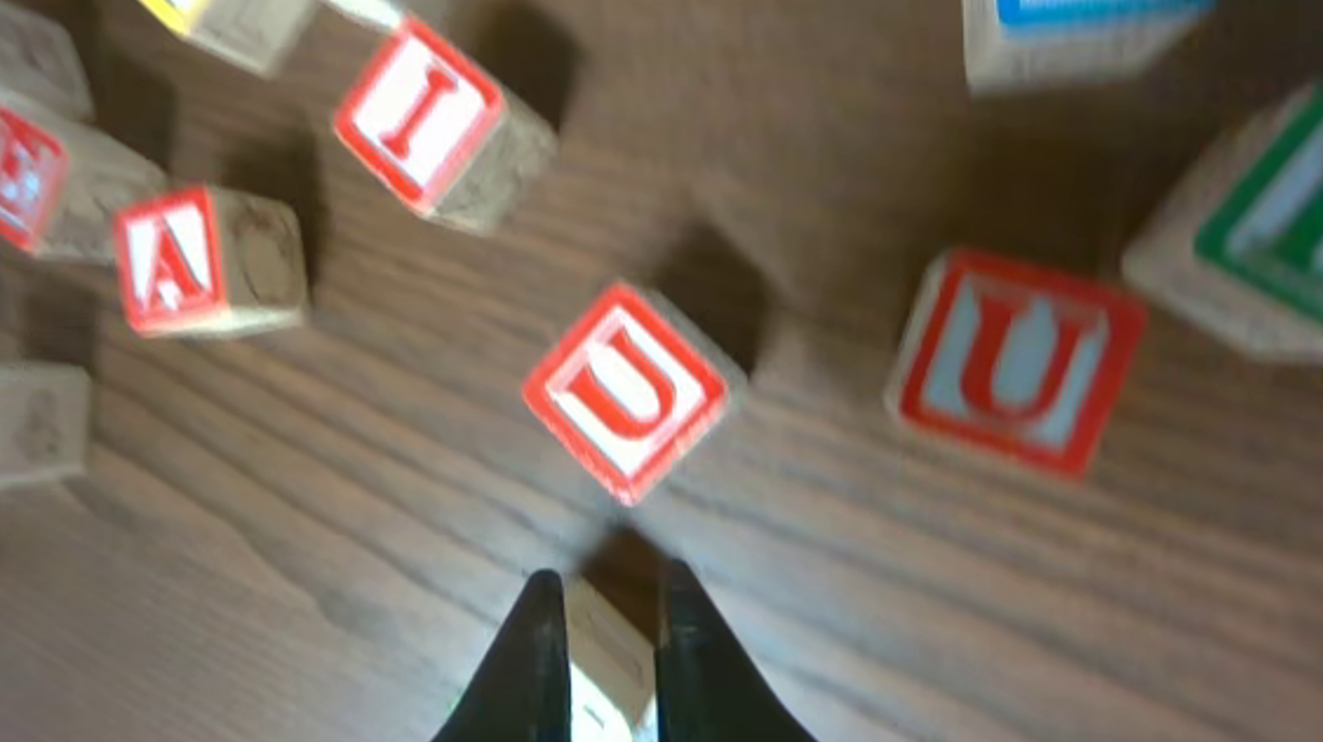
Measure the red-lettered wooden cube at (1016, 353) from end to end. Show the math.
Physical size ≈ 3.0 cm
Edges: (986, 449), (1044, 270)
Apparent size = √((1044 − 986)² + (449 − 270)²) = 188 px
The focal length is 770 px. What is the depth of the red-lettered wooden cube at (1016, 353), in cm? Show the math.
Distance from the camera = focal length × physical size / apparent size = 770 × 3.0 / 188 = 12.3 cm
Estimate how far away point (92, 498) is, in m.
0.22
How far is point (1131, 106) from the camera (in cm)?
14.2
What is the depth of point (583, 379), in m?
0.14
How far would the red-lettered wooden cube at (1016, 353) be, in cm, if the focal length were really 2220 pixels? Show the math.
Distance from the camera = focal length × physical size / apparent size = 2220 × 3.0 / 188 = 35.4 cm
